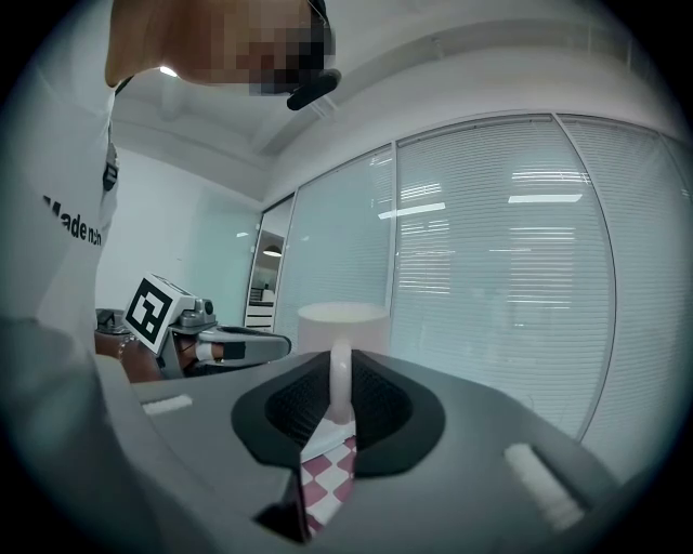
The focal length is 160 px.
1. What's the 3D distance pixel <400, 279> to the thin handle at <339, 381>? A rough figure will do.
It comes to 36 in.
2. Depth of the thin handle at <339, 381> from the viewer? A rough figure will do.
Estimated at 4 in.
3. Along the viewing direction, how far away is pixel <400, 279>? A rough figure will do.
Maybe 37 in.
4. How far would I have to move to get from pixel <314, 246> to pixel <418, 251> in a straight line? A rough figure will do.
approx 36 in
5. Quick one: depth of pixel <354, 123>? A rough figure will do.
I'd estimate 57 in.
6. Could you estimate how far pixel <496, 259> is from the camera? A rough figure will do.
25 in from the camera.
